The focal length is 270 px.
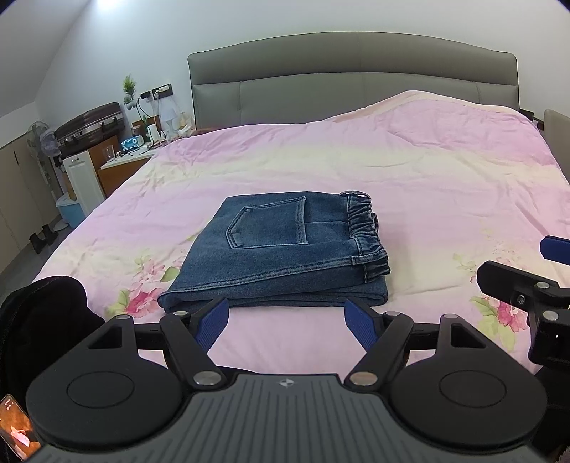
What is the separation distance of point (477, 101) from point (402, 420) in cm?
153.2

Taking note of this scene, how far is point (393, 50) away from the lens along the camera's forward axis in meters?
1.042

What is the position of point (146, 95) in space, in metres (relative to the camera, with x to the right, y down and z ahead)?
(-0.973, -0.911, 1.407)

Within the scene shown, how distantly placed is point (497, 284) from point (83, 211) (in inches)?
87.33

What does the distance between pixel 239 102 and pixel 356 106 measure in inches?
23.09

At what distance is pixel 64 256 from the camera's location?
48.6cm

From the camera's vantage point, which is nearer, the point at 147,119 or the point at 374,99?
the point at 374,99

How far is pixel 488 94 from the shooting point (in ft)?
3.318

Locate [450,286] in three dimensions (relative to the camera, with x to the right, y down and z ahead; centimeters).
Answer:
(22.4, 7.6, 33.8)

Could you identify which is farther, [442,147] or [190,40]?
[190,40]

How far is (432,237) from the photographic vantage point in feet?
1.431

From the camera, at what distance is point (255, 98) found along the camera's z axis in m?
1.222

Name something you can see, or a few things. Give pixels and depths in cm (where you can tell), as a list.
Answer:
- pink floral bedspread (321, 160): 72.6 cm
- suitcase (93, 123): 127.1 cm
- cluttered nightstand (132, 157): 133.3 cm
- blue bin (71, 210): 159.6 cm
- black garment (43, 313)
- fan (41, 142)

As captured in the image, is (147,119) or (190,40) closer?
(190,40)

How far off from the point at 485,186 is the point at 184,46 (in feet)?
5.485

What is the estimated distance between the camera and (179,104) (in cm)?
142.8

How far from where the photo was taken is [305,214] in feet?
1.689

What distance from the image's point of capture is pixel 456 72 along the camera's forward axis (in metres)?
1.023
